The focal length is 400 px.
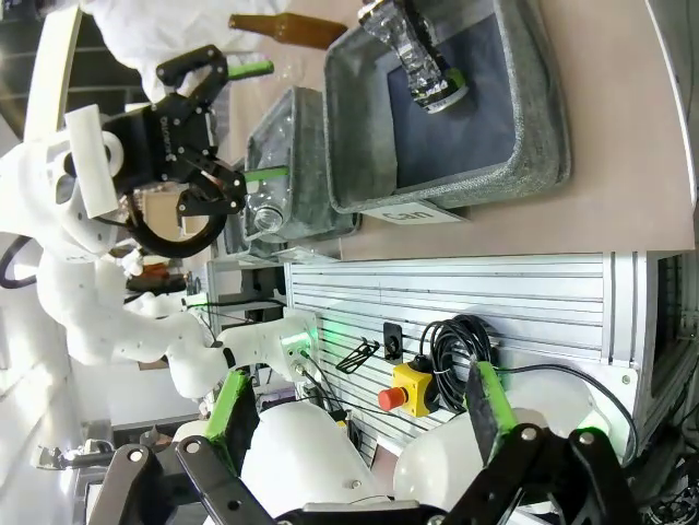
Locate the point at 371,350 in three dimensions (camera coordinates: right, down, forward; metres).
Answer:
(0.043, 0.155, 0.747)

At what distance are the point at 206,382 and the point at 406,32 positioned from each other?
905 mm

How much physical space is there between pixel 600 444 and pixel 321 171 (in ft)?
1.698

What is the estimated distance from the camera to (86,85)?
4.106 meters

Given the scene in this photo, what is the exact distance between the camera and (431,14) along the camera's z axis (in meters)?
0.378

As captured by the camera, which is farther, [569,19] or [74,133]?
[569,19]

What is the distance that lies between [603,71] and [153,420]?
19.550 ft

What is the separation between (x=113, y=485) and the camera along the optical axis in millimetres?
72

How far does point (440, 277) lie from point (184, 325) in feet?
2.119

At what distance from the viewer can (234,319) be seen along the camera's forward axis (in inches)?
98.71

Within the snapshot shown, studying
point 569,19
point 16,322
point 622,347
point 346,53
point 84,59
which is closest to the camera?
point 569,19

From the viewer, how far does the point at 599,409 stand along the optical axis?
0.387m

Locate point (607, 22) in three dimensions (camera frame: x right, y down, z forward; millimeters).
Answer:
(219, -209, 235)

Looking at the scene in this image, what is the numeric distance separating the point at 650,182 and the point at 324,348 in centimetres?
90.7

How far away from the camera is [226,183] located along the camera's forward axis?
0.325 meters

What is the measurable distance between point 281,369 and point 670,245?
0.984 m

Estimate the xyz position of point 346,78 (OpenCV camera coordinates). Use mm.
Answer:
(-4, -260, 494)

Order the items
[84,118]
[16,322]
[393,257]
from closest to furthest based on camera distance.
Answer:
[84,118]
[393,257]
[16,322]

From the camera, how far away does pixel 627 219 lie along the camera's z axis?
26.0 centimetres

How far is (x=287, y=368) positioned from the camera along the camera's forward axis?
1057 millimetres

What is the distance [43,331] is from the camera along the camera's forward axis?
3.301m

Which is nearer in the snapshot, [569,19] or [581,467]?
[581,467]

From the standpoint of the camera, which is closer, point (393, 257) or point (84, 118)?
point (84, 118)
